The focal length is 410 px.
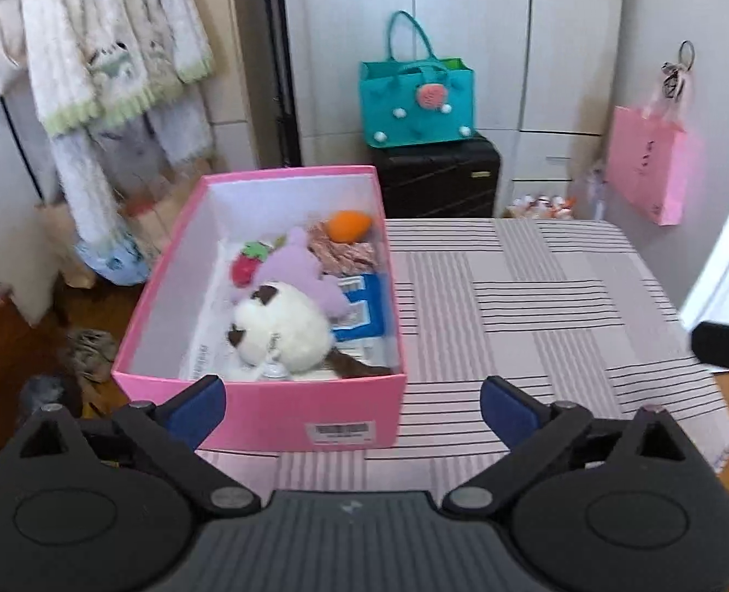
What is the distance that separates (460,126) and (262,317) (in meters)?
0.891

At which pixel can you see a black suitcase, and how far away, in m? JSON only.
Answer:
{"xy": [437, 178], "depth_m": 1.043}

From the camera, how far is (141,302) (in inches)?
11.63

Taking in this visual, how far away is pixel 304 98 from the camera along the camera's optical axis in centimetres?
107.9

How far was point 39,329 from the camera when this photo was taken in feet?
3.805

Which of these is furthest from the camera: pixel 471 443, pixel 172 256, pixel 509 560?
pixel 172 256

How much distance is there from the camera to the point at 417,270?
489mm

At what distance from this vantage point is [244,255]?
0.452 metres

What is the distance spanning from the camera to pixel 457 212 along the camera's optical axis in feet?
3.692

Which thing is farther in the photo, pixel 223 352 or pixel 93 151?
pixel 93 151

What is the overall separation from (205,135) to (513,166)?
1039 mm

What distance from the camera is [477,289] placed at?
464mm

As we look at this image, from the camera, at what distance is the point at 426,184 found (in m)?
1.053

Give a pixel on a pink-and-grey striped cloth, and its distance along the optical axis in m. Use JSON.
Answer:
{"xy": [538, 298], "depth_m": 0.452}

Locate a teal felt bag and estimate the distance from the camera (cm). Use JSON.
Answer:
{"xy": [415, 104], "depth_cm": 94.3}

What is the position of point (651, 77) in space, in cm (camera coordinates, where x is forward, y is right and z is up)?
(86.4, 86.9, 64.4)

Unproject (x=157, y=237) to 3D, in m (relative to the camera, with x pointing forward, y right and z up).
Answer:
(1.052, -0.591, 0.166)

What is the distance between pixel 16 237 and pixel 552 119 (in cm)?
187.5

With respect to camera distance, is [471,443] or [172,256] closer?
[471,443]

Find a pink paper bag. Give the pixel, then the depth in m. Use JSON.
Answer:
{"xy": [650, 167], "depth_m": 0.874}

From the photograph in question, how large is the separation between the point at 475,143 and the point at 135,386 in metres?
1.048
